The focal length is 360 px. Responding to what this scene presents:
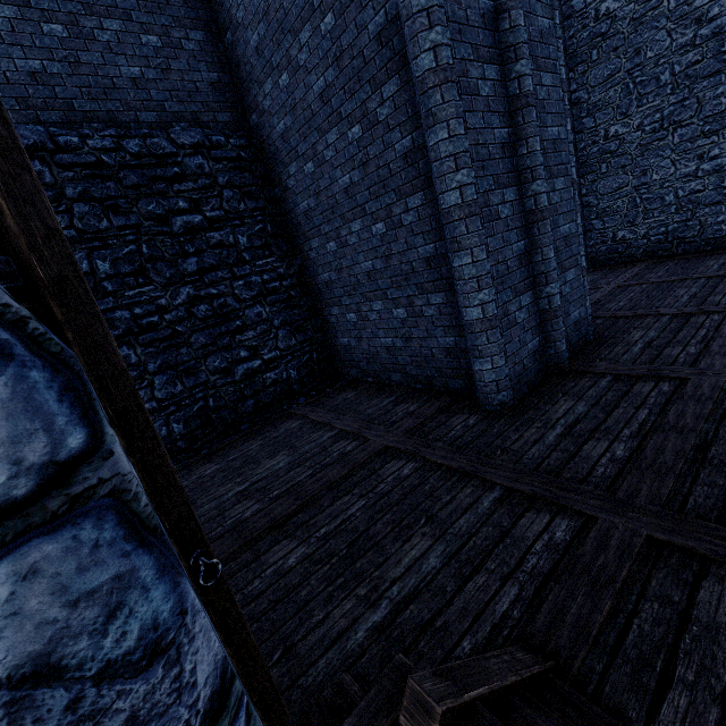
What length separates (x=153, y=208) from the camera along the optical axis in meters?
6.66

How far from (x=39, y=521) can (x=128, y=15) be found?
9578mm

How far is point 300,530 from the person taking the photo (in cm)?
394

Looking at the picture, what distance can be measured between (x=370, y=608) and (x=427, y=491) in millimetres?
1406

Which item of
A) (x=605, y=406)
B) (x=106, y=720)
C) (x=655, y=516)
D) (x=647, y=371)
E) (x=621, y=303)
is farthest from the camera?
(x=621, y=303)

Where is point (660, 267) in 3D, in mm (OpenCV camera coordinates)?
(8940, -2878, 10898)

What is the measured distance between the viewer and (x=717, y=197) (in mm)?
10883

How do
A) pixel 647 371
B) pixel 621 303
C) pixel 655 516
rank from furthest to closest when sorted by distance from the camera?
pixel 621 303
pixel 647 371
pixel 655 516

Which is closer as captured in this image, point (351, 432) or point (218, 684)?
point (218, 684)

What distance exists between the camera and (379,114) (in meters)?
5.34

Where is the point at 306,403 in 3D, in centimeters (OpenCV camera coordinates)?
(-121, 86, 779)

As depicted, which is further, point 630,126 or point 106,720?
point 630,126

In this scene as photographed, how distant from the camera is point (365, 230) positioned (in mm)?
6473

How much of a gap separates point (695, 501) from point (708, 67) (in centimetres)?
1362

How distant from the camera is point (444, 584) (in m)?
2.85

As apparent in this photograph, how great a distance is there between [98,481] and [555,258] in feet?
20.3

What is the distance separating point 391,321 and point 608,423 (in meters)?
3.80

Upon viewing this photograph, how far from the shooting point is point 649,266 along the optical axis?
1146cm

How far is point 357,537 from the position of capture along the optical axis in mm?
3623

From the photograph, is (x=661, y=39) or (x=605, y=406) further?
(x=661, y=39)

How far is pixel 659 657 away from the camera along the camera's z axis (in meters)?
2.05

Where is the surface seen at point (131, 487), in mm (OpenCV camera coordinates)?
(-644, 345, 1008)

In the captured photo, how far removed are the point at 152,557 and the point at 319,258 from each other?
743 cm
